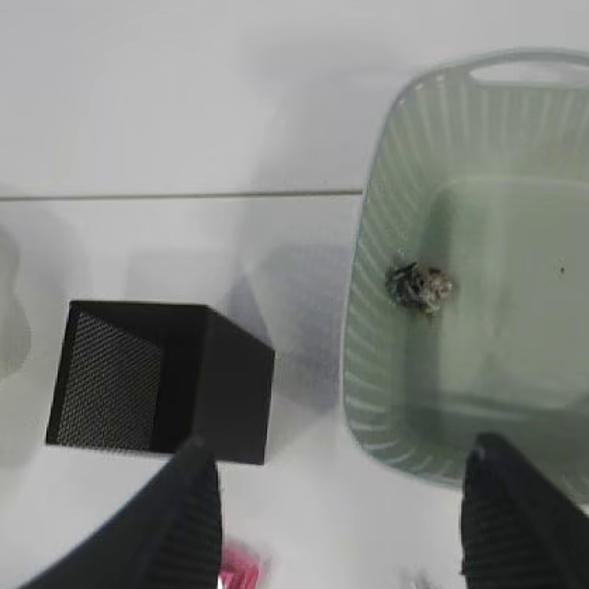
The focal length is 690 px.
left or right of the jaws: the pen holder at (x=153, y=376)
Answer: left
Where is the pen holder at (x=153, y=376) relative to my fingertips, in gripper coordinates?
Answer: 0.103 m left, then 0.131 m down, then 0.259 m forward
